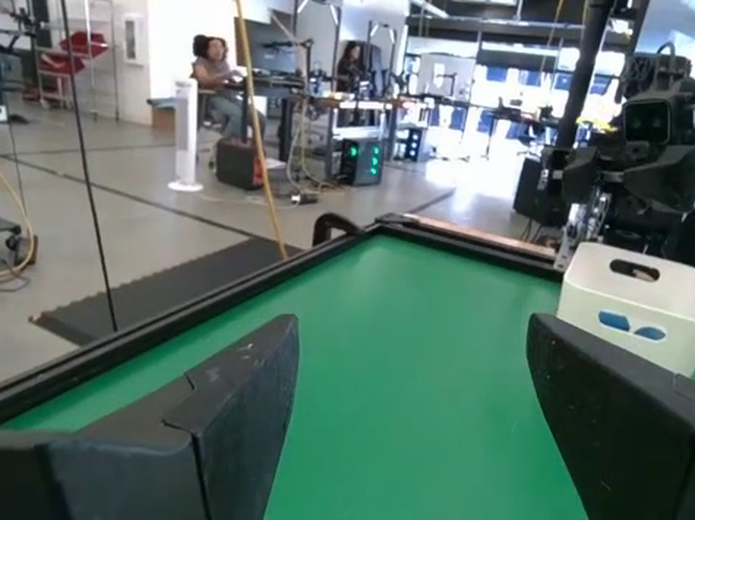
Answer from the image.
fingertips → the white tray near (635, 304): 39 centimeters.
